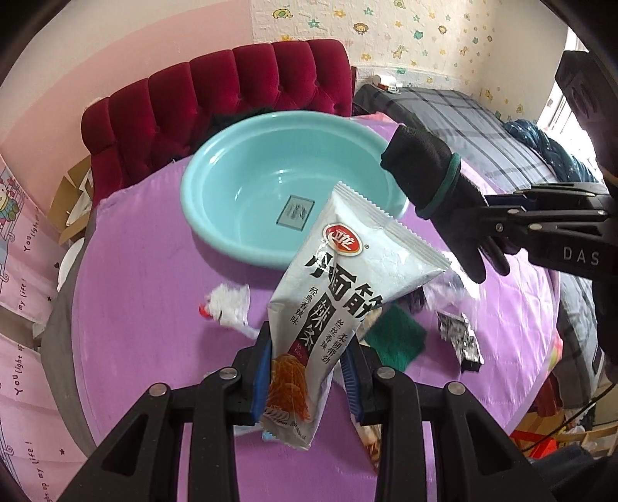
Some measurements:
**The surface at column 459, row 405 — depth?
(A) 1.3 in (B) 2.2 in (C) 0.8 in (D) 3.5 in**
(B) 2.2 in

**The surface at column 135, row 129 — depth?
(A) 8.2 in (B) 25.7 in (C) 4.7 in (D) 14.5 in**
(B) 25.7 in

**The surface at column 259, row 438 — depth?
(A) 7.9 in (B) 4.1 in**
(A) 7.9 in

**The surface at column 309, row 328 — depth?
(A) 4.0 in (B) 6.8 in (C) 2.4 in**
(A) 4.0 in

